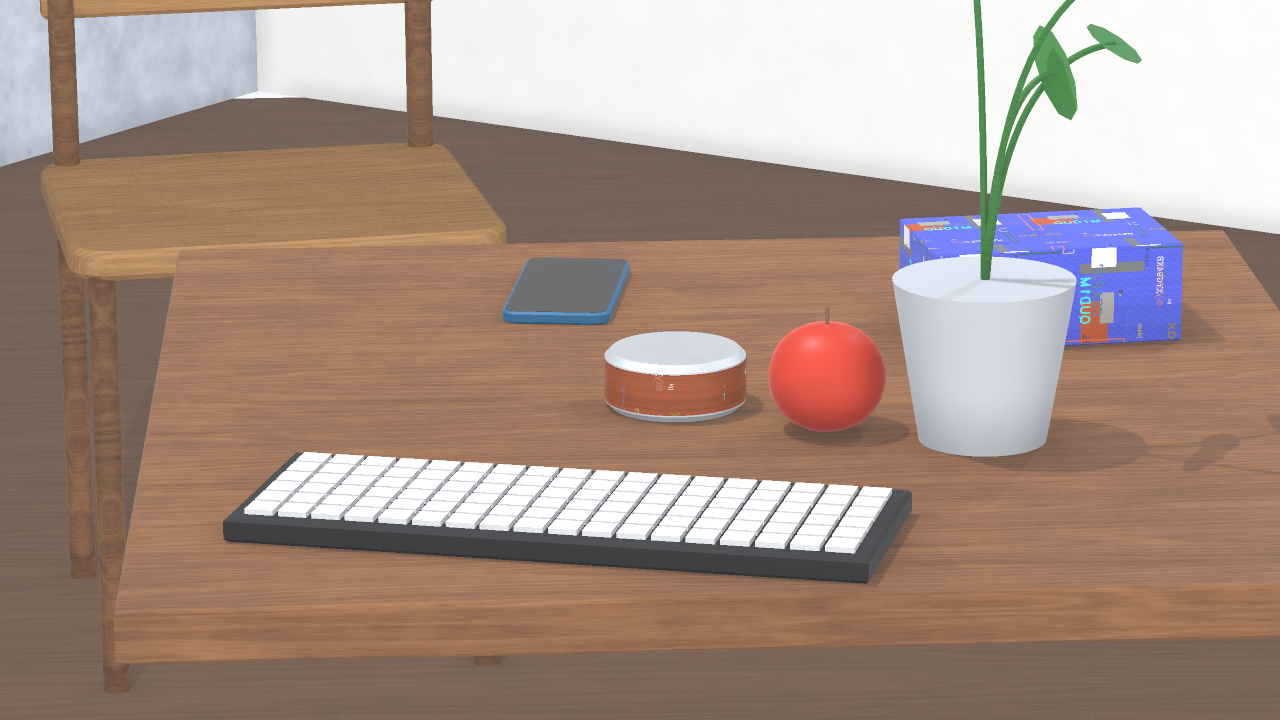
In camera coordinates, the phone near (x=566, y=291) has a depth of 10.1 ft.
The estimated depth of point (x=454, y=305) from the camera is 10.1 ft.
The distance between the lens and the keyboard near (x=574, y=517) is 8.4 ft.
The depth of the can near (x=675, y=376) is 9.2 ft.
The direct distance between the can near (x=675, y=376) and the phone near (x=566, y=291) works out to 1.0 ft.
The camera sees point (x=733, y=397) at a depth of 9.3 ft.
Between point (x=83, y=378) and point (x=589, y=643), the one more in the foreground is point (x=589, y=643).
